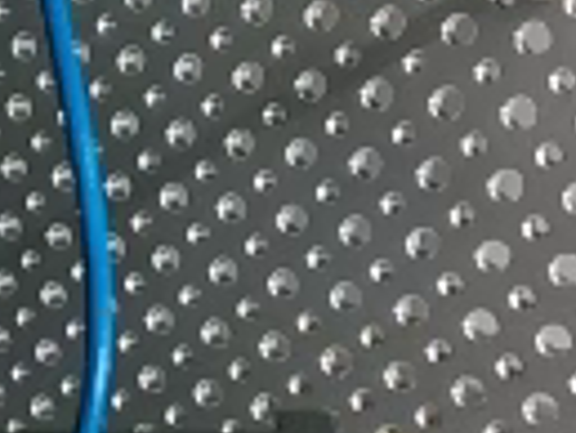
1. How far back from the lens is pixel (x=430, y=46)?
~38.9 centimeters
2. what depth is pixel (x=207, y=252) at
~42.1 centimeters
3. Is pixel (x=480, y=198) less than 30 centimeters out from the lens?
no
4. Estimate how far from the lens pixel (x=511, y=430) is.
~39.3 centimeters
5. Estimate depth: pixel (x=346, y=292).
~41.0 centimeters
6. At what distance from the camera does pixel (x=310, y=234) appear?
~40.8 centimeters
